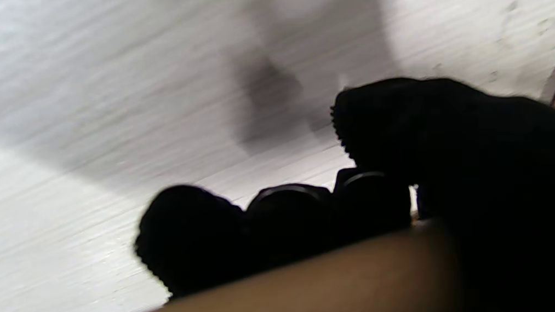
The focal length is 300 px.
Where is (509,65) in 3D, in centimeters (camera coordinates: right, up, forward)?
(8.8, 3.4, 10.5)

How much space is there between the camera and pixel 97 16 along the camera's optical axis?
0.230ft

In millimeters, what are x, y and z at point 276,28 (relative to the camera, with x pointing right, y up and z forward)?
(0, 33, 80)

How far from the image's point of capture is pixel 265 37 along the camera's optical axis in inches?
3.22

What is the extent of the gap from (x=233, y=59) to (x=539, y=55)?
11.2 centimetres

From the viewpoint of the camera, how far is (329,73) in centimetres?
9.5

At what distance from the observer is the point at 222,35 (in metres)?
0.079

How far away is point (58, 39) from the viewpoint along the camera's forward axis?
0.073 metres

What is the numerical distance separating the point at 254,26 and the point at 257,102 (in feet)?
0.083

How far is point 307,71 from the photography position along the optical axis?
9.3 cm

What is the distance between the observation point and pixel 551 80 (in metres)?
0.113

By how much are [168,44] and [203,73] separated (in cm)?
1.2

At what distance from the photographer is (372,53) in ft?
0.302

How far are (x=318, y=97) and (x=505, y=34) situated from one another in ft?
0.217

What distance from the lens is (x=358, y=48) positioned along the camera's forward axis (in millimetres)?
90

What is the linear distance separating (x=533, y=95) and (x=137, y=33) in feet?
0.505

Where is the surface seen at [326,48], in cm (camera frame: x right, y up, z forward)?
(1.5, 3.1, 8.8)
